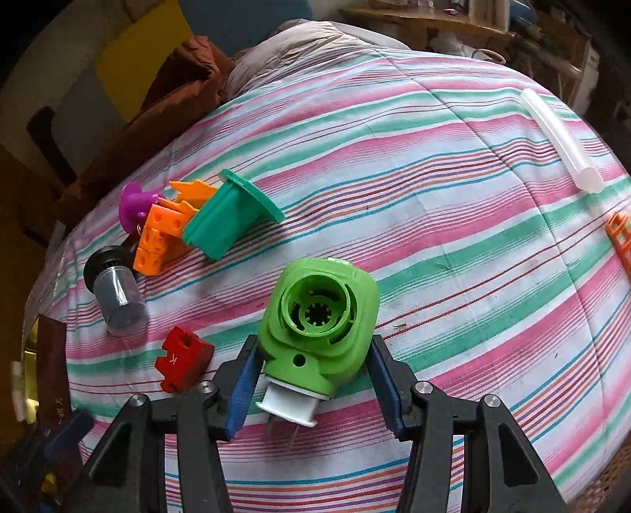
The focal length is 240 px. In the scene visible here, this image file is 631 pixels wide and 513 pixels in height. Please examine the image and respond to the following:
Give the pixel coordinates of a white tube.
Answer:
(559, 138)

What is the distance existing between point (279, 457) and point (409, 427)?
0.089 meters

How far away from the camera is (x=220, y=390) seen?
7.5cm

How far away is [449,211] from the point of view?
140mm

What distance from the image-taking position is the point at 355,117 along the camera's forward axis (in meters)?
0.196

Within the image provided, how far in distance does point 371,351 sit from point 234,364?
0.060 m

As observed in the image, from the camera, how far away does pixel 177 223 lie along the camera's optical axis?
6.84 inches

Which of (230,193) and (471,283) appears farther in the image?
(230,193)

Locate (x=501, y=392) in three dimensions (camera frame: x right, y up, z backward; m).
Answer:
(0.102, -0.064, -0.092)

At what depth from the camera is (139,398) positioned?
63mm

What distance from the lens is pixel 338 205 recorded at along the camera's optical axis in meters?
0.162

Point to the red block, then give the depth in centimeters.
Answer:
[183,357], 13.4 centimeters

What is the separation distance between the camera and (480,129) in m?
0.160

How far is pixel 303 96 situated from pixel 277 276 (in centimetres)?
22.8

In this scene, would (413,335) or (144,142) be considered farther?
(144,142)

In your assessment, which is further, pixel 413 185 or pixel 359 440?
pixel 413 185

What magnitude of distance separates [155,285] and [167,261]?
0.024 m

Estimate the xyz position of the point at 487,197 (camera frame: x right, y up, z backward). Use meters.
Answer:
(0.125, 0.057, -0.136)

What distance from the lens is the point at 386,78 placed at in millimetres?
215

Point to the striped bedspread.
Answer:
(434,236)
